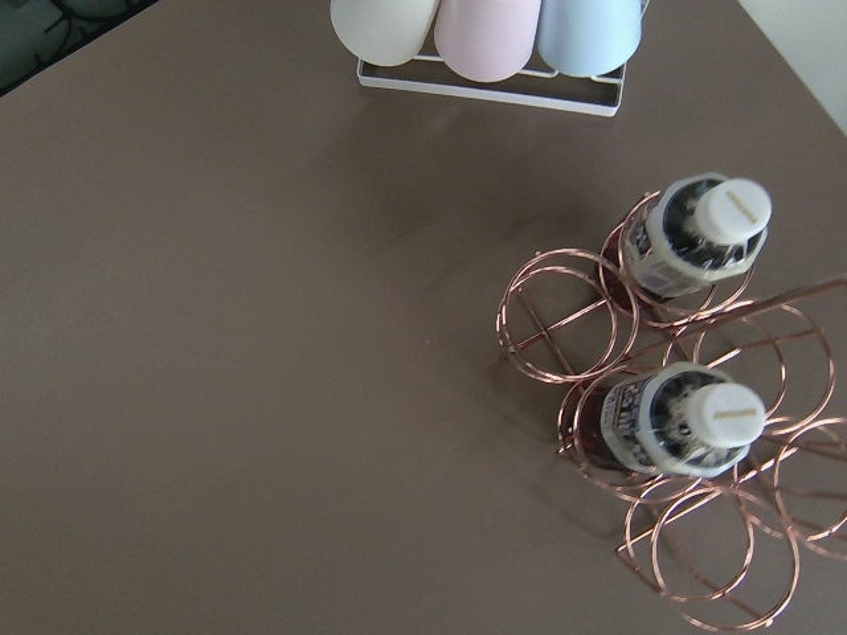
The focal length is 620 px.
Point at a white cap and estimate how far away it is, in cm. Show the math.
Pixel: (733, 211)
Endpoints: (717, 186), (747, 238)
Size in the image = sqrt((747 - 717)**2 + (238 - 186)**2) = 60 px
Real size ~ 3.7 cm
Depth = focal length * real size / size in the image = 620 * 3.7 / 60 = 38.2 cm
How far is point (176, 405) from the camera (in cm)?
52.6
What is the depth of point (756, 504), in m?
0.49
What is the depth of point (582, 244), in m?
0.53
